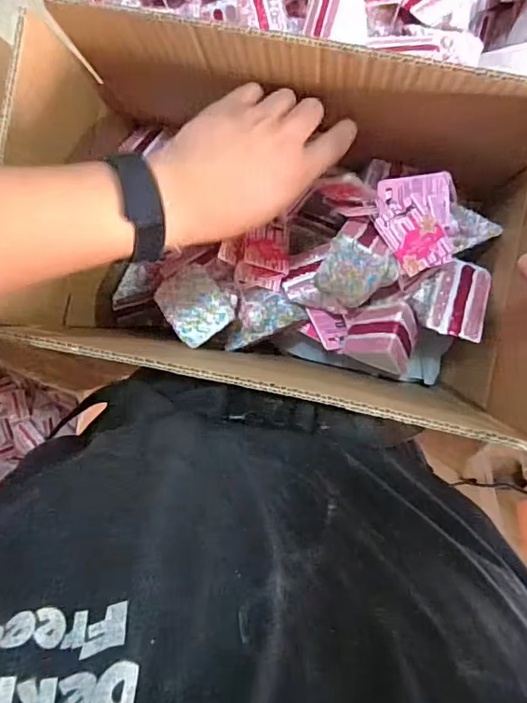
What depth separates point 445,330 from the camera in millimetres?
456

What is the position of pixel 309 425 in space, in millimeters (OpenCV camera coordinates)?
(33, 53, 369)

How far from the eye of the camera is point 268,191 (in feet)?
1.21

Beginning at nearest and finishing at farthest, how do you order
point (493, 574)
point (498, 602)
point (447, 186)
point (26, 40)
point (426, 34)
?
point (498, 602) → point (493, 574) → point (26, 40) → point (447, 186) → point (426, 34)

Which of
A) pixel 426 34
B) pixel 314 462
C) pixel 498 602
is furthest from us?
pixel 426 34

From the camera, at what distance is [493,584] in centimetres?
24.4

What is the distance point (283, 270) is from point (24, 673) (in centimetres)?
40.8

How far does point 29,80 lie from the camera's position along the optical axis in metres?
0.37

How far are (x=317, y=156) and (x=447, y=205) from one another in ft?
0.46

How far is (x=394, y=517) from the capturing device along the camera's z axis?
0.911 feet

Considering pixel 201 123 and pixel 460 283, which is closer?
pixel 201 123

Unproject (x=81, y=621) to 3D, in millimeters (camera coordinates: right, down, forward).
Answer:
(-55, 81, 160)

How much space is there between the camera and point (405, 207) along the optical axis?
457 millimetres

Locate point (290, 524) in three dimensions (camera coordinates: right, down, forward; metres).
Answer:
(0.013, 0.082, 0.246)

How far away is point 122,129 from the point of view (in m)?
0.50

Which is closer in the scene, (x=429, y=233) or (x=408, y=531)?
(x=408, y=531)

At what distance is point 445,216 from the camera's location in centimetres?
45.6

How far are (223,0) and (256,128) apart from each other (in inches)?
14.52

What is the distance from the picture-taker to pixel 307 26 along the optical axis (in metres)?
0.60

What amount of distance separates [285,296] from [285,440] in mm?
203

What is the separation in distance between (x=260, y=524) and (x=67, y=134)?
0.35 metres

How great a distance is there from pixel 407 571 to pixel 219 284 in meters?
0.33

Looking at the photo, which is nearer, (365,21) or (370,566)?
(370,566)
